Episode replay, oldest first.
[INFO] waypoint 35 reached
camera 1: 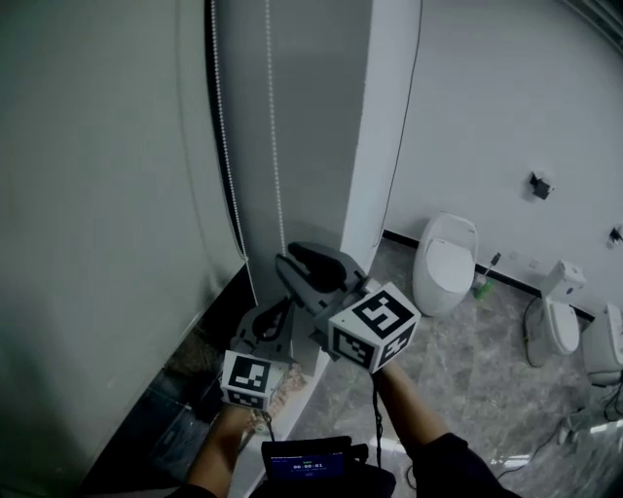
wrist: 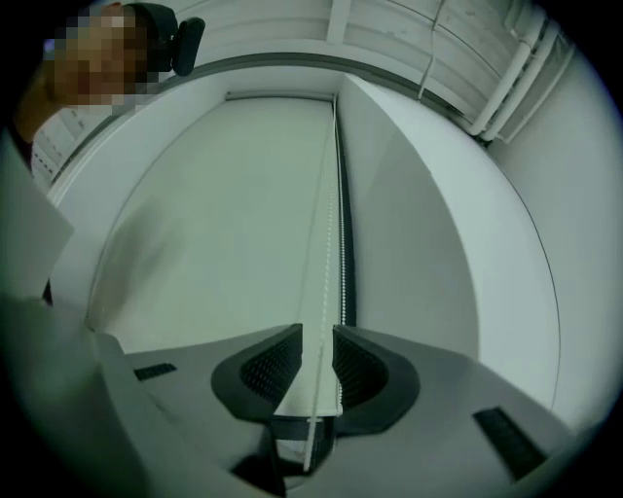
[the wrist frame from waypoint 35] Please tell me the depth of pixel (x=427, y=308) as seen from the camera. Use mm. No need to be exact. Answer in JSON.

{"value_mm": 110}

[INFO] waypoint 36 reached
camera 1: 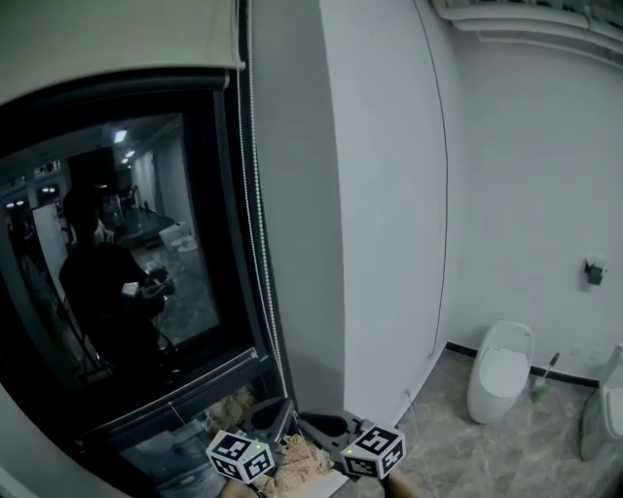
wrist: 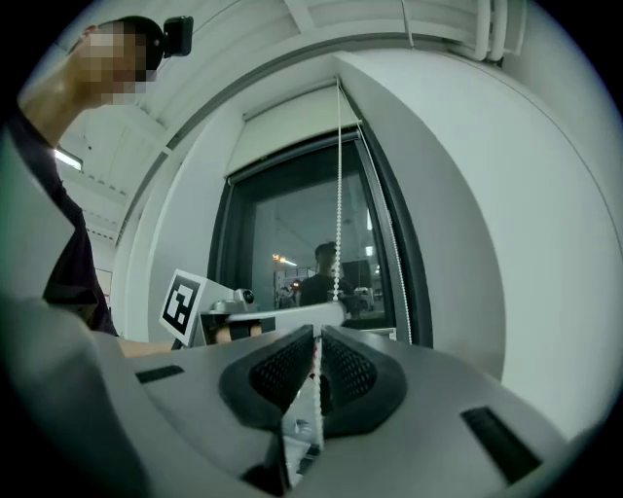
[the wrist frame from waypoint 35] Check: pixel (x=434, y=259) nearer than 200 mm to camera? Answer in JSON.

{"value": true}

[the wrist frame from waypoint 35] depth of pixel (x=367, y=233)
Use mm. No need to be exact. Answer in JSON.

{"value_mm": 270}

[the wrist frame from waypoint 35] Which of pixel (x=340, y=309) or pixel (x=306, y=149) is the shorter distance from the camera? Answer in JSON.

{"value": "pixel (x=340, y=309)"}

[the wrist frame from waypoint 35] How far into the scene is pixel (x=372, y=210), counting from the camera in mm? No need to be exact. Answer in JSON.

{"value_mm": 251}

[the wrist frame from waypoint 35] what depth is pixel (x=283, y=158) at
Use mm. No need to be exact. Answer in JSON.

{"value_mm": 425}

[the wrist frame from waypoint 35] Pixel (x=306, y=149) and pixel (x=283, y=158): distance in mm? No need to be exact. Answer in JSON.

{"value_mm": 93}

